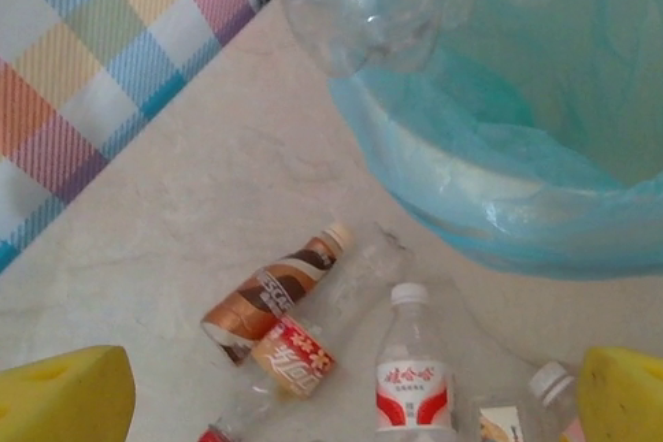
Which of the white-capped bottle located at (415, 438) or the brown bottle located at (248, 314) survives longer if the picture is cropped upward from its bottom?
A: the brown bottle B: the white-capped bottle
A: the brown bottle
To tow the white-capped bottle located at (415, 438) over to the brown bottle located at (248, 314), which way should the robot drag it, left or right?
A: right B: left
B: left
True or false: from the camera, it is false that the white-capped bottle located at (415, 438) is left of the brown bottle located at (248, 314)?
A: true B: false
A: true
